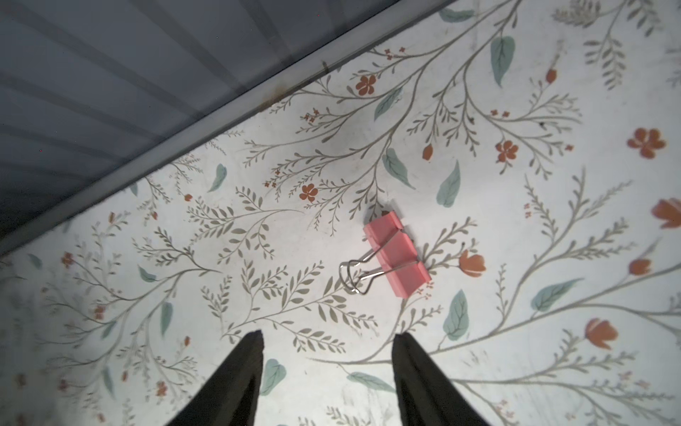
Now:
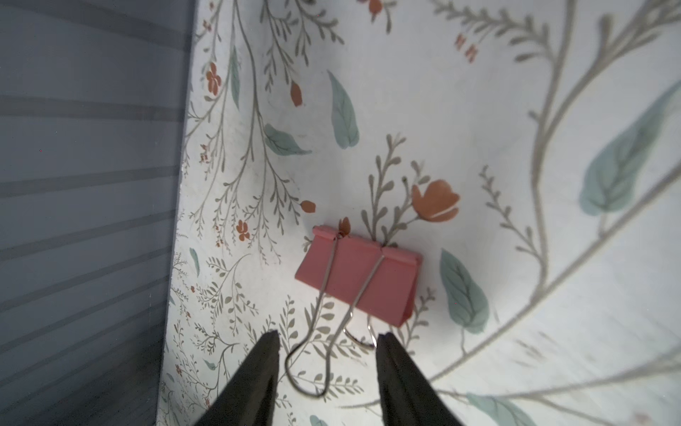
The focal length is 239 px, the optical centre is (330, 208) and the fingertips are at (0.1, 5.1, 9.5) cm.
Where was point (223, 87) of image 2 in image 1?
[372, 98]
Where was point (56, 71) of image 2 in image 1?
out of view
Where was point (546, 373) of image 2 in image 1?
[475, 372]
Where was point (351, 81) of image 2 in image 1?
[466, 176]
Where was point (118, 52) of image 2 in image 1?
out of view
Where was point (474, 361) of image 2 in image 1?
[441, 355]
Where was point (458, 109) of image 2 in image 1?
[508, 231]
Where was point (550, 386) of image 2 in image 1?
[473, 378]
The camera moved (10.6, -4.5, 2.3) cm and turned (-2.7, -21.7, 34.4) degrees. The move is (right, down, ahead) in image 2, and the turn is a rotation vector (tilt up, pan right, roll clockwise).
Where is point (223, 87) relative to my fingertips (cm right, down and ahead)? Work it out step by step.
Same point in image 1: (372, 98)
Lens distortion: small
Corrected for the turn = (372, 98) rotated by (2.7, 21.7, -34.4) degrees = (386, 41)
Disparity in x = 386 - 223 = 163 px
Pixels from centre = 386 - 330 = 56 px
Depth = (focal length * move right - pixels from centre * move ahead) / disparity = (239 * 10.6 - 56 * 2.3) / 163 = (2533.4 - 128.8) / 163 = 2404.6 / 163 = 14.8 cm
Right of the camera ~ -6.5 cm
Down from the camera ~ -6.9 cm
Offset = (right, down, depth) - fingertips = (-6.5, -6.9, 14.8) - (0.1, 5.1, 9.5) = (-6.6, -12.0, 5.3) cm
Would closing now pinch that exact spot? no
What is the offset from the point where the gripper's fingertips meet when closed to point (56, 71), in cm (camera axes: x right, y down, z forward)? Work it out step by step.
Same point in image 1: out of view, so can't triangulate
Estimated depth ~ 14.7 cm
Right of the camera ~ -16.9 cm
Down from the camera ~ -7.9 cm
Offset = (right, down, depth) - fingertips = (-16.9, -7.9, 14.7) - (0.1, 5.1, 9.5) = (-17.0, -13.0, 5.2) cm
Would closing now pinch that exact spot? no
